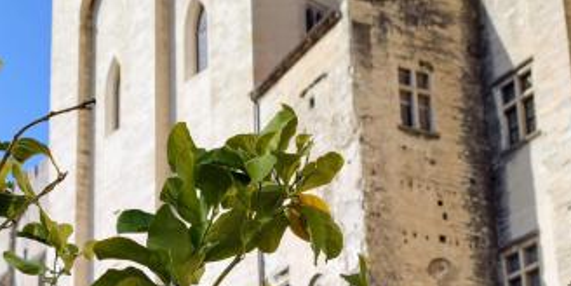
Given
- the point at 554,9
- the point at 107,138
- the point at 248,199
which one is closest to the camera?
the point at 248,199

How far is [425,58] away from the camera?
18902 millimetres

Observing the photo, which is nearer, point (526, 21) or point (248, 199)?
point (248, 199)

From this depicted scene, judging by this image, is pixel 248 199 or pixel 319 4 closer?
pixel 248 199

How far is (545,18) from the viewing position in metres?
17.5

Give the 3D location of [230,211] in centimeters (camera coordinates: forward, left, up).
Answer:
(214, 10, -12)

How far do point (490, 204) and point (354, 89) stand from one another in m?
2.73

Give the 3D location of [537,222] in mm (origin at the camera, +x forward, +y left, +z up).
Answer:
(17133, -3569, -1131)

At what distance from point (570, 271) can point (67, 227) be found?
1397 cm

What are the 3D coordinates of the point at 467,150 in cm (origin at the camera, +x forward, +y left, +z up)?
(1847, -279, -12)

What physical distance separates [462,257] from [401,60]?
323 cm

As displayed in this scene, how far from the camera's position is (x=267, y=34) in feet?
77.5

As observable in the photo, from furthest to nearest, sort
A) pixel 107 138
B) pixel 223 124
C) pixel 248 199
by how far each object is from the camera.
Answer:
pixel 107 138 → pixel 223 124 → pixel 248 199

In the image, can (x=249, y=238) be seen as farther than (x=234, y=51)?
No

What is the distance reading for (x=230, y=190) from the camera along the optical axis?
7.18ft

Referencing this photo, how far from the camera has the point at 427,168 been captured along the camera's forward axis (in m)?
18.1

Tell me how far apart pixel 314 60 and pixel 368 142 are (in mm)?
2588

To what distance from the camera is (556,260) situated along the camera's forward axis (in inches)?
645

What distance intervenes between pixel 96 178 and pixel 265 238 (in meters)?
25.7

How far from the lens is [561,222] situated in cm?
1640

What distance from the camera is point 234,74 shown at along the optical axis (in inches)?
923

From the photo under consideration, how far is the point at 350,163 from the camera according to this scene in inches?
705

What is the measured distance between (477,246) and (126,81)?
11.8 m
